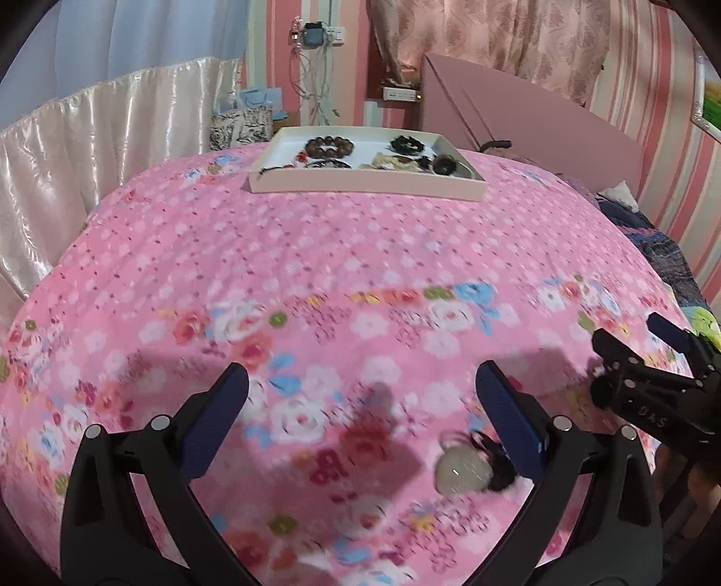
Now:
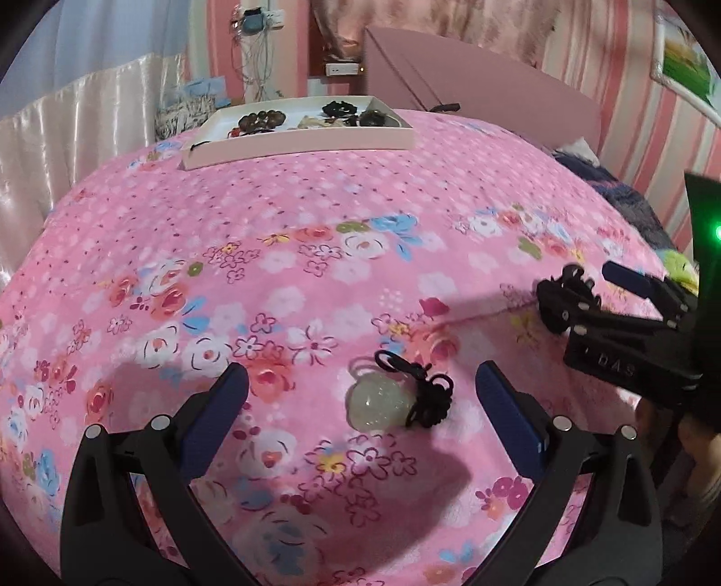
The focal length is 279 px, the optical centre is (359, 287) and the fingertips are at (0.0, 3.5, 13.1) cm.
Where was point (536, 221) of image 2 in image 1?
[593, 293]
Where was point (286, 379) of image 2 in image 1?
[384, 450]
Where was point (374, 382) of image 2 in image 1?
[460, 454]
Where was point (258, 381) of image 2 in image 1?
[357, 450]
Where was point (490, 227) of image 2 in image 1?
[555, 301]
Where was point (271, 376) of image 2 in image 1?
[370, 446]
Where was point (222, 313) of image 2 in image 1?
[314, 376]
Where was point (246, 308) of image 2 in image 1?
[340, 374]
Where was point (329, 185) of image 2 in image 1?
[410, 239]
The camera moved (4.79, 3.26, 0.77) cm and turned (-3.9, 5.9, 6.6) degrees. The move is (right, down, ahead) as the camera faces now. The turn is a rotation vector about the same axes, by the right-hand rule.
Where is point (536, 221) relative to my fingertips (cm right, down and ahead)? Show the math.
Match in image 1: (593, 293)
Lens distortion: too large to triangulate
Estimated depth ≈ 25.9 cm
Right of the camera ≈ 19.7 cm
Down from the camera ≈ -7.3 cm
From the fingertips = (right, down, depth) - fingertips = (19.7, -7.3, 25.9) - (0.0, 3.5, 13.1) = (19.7, -10.8, 12.8) cm
Between the fingers? no
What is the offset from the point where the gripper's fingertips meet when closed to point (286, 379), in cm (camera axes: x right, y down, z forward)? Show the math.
Match in image 1: (384, 450)
Lens distortion: too large to triangulate
Estimated depth ≈ 13.8 cm
Right of the camera ≈ -3.9 cm
Down from the camera ≈ 4.9 cm
From the fingertips = (right, down, depth) - fingertips = (-3.9, 4.9, 13.8) - (0.0, 3.5, 13.1) = (-3.9, 1.4, 0.7) cm
Between the fingers? maybe
